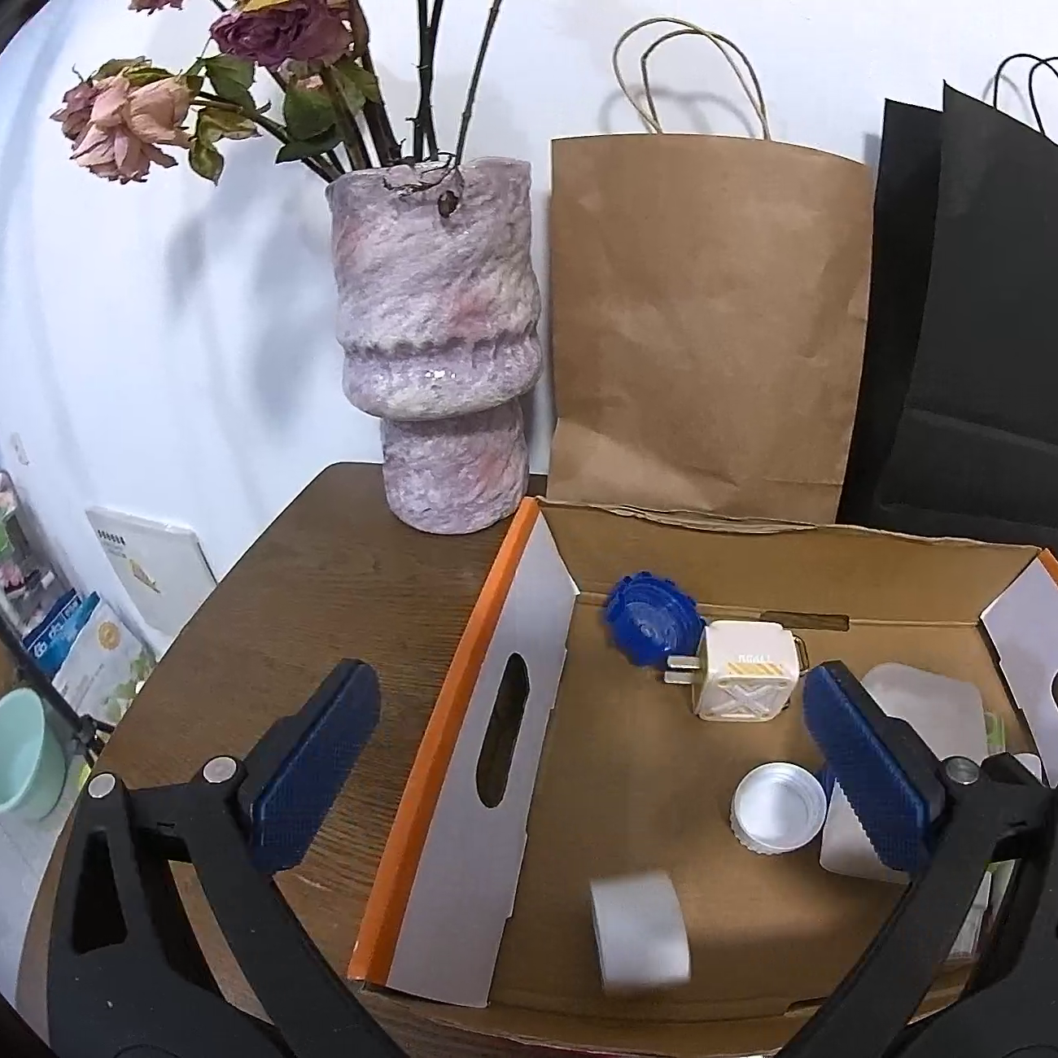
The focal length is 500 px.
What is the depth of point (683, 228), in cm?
25.3
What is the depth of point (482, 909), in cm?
12.6
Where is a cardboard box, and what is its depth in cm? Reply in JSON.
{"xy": [618, 780], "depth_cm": 19.4}
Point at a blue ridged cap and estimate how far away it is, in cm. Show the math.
Location: (654, 622)
Endpoints: (612, 634), (694, 602)
Span in pixels = sqrt((694 - 612)^2 + (634 - 602)^2) = 88 px
True span: about 4.5 cm
Distance = focal length * true span / span in pixels = 500 * 4.5 / 88 = 25.6 cm
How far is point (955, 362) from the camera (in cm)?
21.6
